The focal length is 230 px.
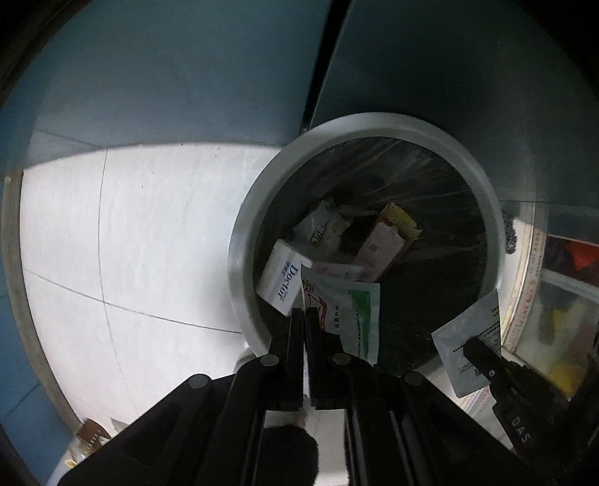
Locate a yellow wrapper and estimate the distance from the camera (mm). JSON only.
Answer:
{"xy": [403, 221], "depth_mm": 260}

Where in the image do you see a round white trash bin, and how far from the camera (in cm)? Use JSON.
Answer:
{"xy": [240, 262], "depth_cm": 15.3}

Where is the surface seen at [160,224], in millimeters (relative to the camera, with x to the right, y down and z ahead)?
(-272, -57, 378)

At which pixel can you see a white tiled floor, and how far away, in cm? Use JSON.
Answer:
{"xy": [131, 243], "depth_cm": 38.0}

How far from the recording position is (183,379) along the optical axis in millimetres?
452

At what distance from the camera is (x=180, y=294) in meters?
0.410

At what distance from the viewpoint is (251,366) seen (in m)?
0.074

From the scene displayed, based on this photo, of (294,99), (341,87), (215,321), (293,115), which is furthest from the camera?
(215,321)

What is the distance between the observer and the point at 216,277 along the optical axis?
1.342 ft

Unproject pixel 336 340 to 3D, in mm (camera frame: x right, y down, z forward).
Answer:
(15, 39, 97)

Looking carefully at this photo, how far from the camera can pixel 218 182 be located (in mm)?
373

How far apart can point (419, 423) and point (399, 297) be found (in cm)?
23.0

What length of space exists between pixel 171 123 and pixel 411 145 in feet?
0.858

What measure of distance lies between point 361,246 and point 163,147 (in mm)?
398

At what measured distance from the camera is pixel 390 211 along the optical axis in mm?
263

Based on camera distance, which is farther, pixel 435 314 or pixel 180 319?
pixel 180 319

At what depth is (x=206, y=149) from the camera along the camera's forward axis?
35.6cm

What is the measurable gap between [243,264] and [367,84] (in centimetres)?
14.0

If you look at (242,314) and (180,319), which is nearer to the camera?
(242,314)

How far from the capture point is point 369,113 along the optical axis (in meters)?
0.126
